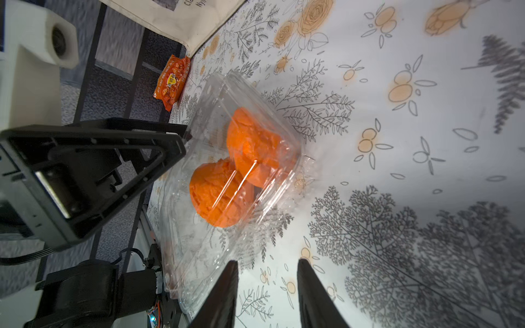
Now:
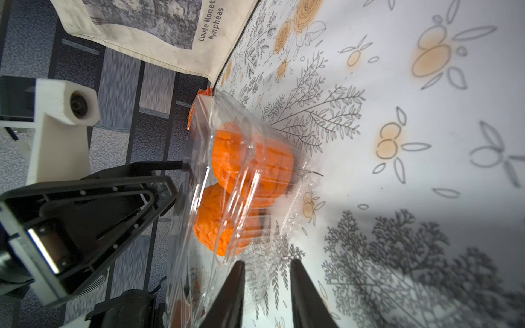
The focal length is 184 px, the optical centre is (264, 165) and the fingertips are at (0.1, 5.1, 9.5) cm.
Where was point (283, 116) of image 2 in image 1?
[280, 106]
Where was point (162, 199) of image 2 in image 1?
[171, 156]
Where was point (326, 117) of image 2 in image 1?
[321, 115]
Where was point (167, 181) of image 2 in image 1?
[178, 140]
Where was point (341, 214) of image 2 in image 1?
[327, 189]
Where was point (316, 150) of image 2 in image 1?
[310, 140]
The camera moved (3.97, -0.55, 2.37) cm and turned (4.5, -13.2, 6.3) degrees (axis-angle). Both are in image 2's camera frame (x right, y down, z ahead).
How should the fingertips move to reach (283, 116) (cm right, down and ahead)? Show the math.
Same point in image 1: (280, 106)
Lens distortion: small
With the camera's turn undone = (280, 106) rotated by (-4.5, 13.2, -6.3) degrees = (317, 116)
Shift in x = 317 − 283 = 34 px
Pixels from centre = 317 − 264 = 53 px
Depth = (focal length × move right − pixels from centre × move ahead) / shift = (184 × 3.97 − 53 × 2.37) / 34 = (730.48 − 125.61) / 34 = 604.87 / 34 = 17.8 cm
Right of the camera ≈ 1.8 cm
Down from the camera ≈ -4.4 cm
Offset = (right, down, depth) − fingertips = (1.8, -4.4, 17.8) − (0.1, 5.1, 9.5) = (1.7, -9.5, 8.3) cm
Between the fingers? no
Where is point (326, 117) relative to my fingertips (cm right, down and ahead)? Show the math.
Same point in image 1: (321, 115)
Lens distortion: small
With the camera's turn undone = (321, 115) rotated by (-4.5, 13.2, -6.3) degrees = (364, 117)
Shift in x = 364 − 326 = 38 px
Pixels from centre = 364 − 264 = 100 px
Depth = (focal length × move right − pixels from centre × move ahead) / shift = (184 × 3.97 − 100 × 2.37) / 38 = (730.48 − 237) / 38 = 493.48 / 38 = 13.0 cm
Right of the camera ≈ 4.4 cm
Down from the camera ≈ -3.1 cm
Offset = (right, down, depth) − fingertips = (4.4, -3.1, 13.0) − (0.1, 5.1, 9.5) = (4.3, -8.2, 3.5) cm
Between the fingers? no
